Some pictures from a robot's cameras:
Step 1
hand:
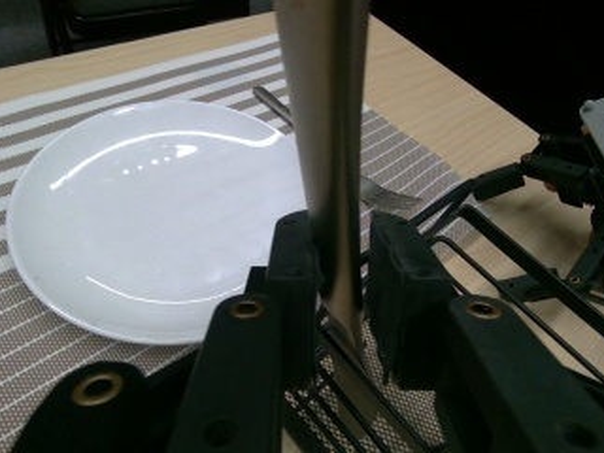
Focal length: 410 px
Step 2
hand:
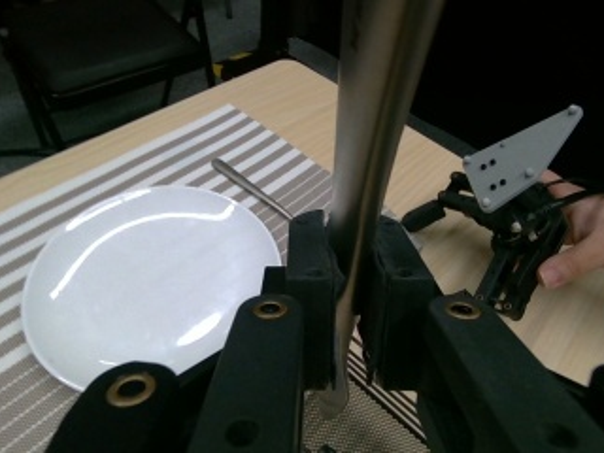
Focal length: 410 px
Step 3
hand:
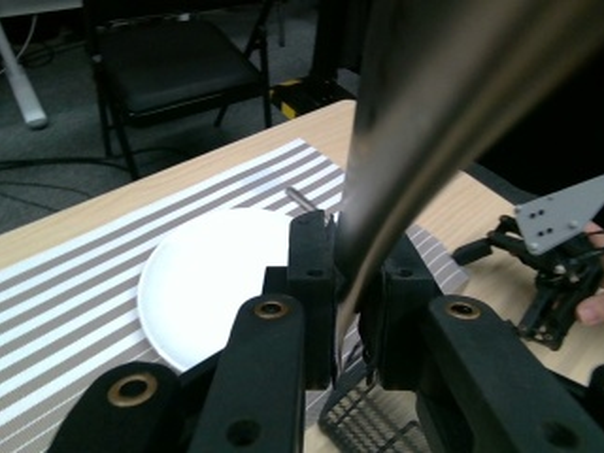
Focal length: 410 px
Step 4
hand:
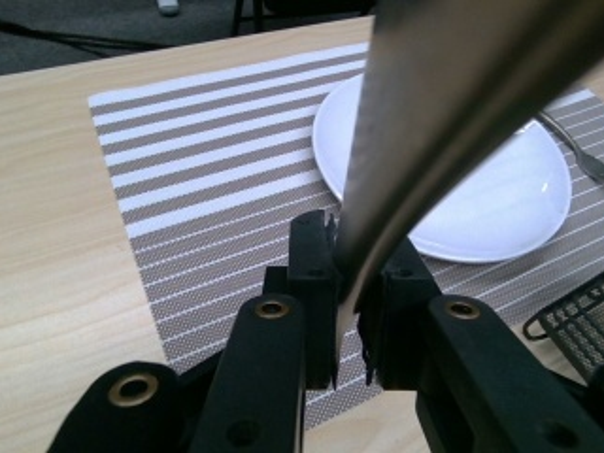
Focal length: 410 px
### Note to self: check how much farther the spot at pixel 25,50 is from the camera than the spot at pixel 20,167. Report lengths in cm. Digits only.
106.1

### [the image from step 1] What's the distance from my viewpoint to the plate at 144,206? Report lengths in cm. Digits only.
27.8

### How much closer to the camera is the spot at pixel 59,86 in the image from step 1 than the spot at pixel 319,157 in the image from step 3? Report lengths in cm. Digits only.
22.1

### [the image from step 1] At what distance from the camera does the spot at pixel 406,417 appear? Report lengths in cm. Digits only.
22.7

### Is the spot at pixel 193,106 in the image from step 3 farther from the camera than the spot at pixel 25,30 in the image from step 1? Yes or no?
No

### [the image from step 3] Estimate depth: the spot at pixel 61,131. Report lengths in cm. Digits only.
152.4

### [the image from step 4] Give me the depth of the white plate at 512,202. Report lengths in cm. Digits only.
30.6

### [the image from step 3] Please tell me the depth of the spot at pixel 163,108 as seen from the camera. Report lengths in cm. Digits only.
100.7

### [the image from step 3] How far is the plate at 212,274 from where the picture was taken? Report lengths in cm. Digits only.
41.6

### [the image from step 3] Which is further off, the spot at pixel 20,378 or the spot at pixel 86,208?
spot at pixel 86,208

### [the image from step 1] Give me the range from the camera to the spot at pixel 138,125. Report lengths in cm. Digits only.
31.1

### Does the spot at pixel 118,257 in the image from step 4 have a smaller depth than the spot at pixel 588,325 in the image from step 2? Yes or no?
Yes

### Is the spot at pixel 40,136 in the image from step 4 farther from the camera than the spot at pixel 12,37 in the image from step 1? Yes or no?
No

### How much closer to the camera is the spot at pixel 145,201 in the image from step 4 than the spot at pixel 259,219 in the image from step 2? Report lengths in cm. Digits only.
9.0

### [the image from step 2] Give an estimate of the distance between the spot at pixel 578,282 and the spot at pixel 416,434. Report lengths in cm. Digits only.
23.1

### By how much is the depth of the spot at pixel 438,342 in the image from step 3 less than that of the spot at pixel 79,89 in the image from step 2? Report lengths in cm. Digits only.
82.6

